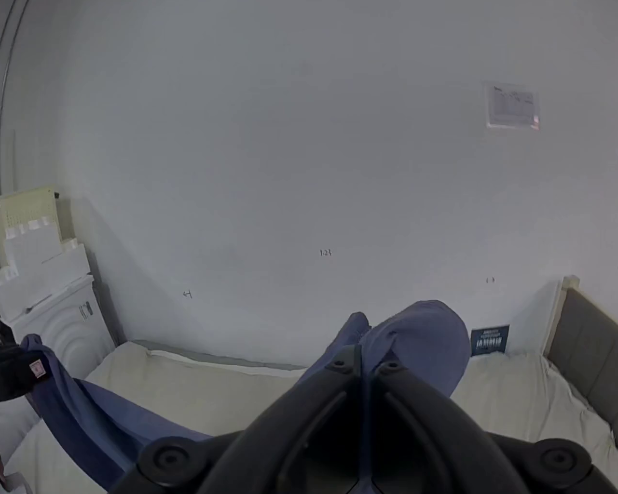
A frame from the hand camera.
The surface at (598, 159) and the surface at (567, 98) sit about 0.290 metres from each other.
In terms of distance to the camera, between the surface at (228, 227) and the surface at (407, 197) the larger belongs to the surface at (228, 227).
The estimated distance from the surface at (407, 197) to the surface at (228, 227) is 0.658 metres.
As the crow flies, the surface at (459, 108) to the surface at (135, 229) is 1.415 metres.
The distance between the lens and the surface at (459, 108) is 0.719 metres.
